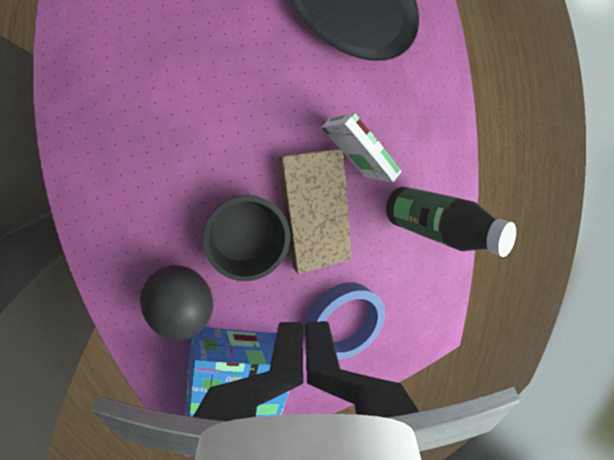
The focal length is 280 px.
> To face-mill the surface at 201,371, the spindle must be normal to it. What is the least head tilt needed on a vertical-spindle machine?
0°
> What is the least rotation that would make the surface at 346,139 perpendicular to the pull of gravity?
90°
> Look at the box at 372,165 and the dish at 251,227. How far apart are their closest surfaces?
8.9 centimetres
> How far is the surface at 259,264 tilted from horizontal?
81°
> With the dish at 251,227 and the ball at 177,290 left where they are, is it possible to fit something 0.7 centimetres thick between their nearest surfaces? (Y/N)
Y
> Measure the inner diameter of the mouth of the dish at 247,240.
6.7 centimetres
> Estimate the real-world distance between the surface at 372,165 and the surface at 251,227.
12.9 centimetres
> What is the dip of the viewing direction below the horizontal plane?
64°
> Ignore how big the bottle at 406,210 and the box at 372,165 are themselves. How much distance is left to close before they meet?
4.0 centimetres
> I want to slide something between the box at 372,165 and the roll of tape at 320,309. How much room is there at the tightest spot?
12.3 centimetres
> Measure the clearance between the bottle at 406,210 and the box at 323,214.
6.0 centimetres
